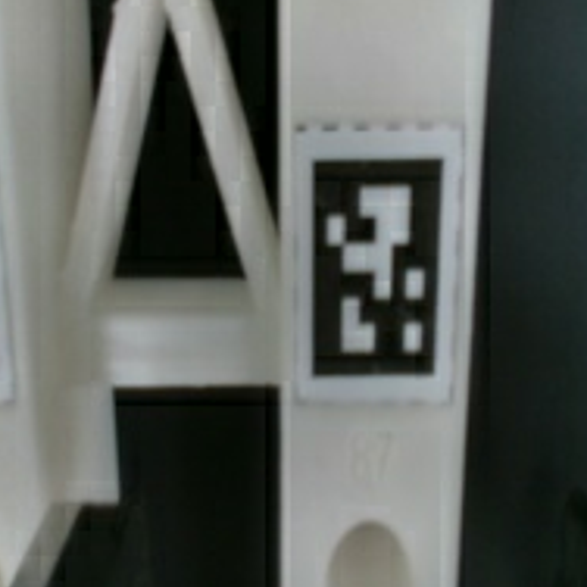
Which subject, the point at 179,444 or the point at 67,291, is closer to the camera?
the point at 67,291

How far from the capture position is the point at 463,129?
0.073 meters

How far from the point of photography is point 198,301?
90 millimetres

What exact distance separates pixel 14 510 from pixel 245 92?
0.059 meters

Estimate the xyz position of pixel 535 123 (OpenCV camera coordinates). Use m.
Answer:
(0.050, -0.020, 0.100)

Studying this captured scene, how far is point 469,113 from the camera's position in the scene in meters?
0.072

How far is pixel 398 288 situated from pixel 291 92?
24 millimetres

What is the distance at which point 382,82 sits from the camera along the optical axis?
0.072 meters

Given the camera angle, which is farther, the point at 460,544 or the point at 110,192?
the point at 460,544

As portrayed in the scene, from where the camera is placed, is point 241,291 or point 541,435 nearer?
point 241,291

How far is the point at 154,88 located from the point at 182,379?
3.5cm

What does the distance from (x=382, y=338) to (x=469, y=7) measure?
31mm

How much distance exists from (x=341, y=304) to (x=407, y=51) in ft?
0.078

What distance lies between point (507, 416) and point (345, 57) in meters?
0.067

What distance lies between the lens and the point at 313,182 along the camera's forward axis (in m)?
0.075

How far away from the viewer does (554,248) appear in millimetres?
104

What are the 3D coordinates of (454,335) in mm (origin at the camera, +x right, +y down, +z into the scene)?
(26, 4, 78)

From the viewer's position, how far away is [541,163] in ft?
0.333

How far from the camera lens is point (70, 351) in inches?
3.52

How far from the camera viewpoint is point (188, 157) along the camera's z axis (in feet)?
0.340

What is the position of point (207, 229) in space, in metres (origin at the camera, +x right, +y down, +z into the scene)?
(-0.018, -0.008, 0.106)
